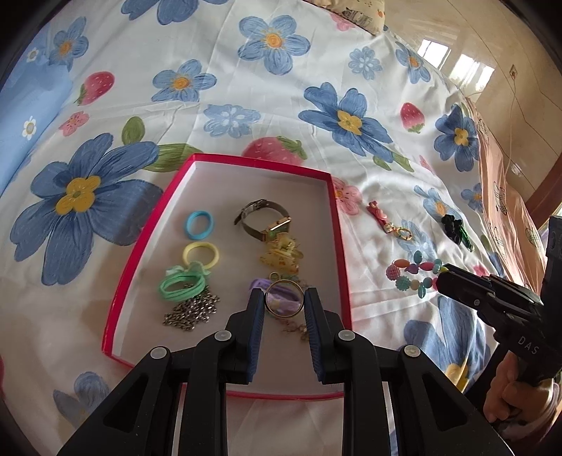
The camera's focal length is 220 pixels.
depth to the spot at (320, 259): 0.246 m
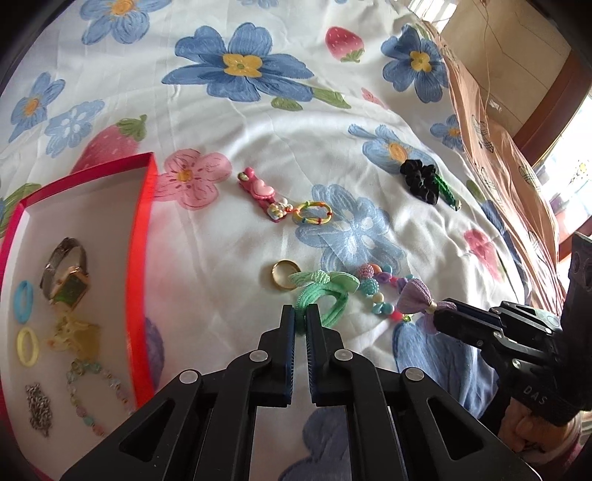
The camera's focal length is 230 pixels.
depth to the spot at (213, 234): 0.167 m
